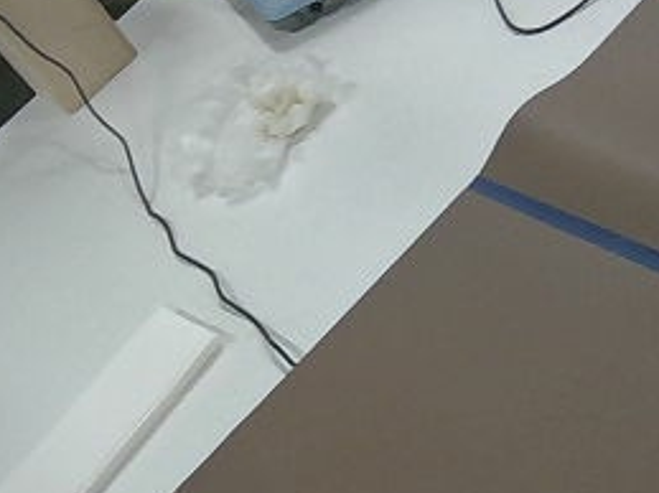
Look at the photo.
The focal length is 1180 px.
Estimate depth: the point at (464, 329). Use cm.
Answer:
59.1 cm.
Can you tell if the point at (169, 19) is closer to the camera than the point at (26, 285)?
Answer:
No
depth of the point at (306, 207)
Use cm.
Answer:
About 89.0 cm from the camera.
